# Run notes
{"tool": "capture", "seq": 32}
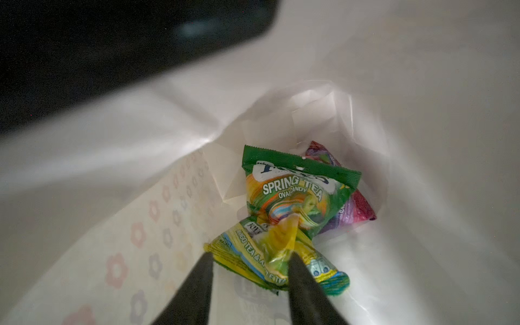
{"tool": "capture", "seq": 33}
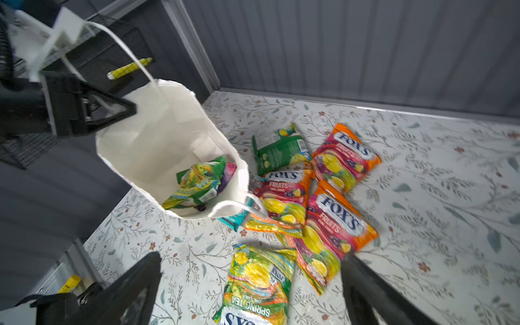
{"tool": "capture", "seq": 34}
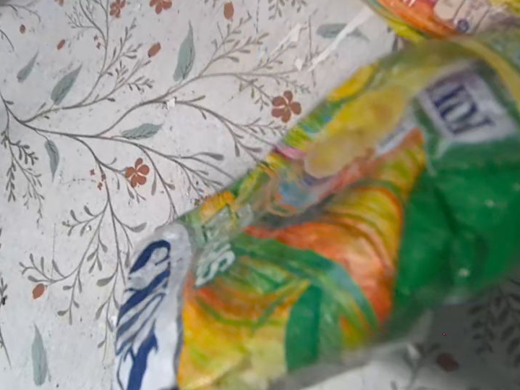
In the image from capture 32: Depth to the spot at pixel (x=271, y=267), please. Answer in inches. ~5.7 in
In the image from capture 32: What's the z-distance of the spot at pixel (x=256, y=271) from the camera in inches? ~5.8 in
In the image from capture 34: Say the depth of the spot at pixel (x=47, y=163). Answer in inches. ~11.4 in
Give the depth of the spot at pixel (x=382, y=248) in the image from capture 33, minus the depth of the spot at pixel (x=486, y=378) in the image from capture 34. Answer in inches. 5.8 in
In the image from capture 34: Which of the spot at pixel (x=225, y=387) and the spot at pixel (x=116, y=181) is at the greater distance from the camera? The spot at pixel (x=116, y=181)
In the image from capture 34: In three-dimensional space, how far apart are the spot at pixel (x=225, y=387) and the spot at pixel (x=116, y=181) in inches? ~7.5 in
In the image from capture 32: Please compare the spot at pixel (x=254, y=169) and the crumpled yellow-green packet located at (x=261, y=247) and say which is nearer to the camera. The crumpled yellow-green packet located at (x=261, y=247)
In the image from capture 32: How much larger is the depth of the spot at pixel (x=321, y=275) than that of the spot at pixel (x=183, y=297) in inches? ~3.1 in
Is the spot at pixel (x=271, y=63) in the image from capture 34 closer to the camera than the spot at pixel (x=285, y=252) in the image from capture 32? No
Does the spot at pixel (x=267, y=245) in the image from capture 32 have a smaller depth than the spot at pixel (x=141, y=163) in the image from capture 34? Yes
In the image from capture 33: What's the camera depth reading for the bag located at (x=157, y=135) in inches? ~14.0 in
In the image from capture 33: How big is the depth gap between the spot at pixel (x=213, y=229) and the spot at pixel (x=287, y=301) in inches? ~5.4 in
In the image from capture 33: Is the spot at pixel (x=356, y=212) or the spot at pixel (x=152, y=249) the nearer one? The spot at pixel (x=356, y=212)
